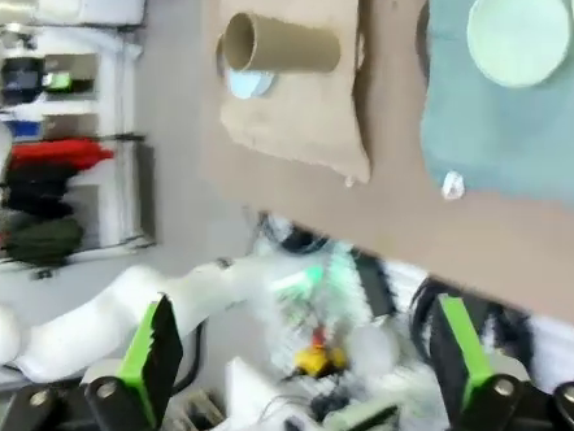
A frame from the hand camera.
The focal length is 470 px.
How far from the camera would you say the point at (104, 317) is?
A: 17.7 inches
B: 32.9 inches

B

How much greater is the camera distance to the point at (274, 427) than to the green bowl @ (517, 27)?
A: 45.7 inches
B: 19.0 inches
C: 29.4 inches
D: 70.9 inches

C

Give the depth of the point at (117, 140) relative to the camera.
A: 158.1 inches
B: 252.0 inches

A

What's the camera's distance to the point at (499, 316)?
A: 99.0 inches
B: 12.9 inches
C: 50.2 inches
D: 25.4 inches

D

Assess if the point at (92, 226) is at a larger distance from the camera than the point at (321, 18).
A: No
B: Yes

B

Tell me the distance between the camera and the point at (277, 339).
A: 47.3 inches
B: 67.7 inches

A

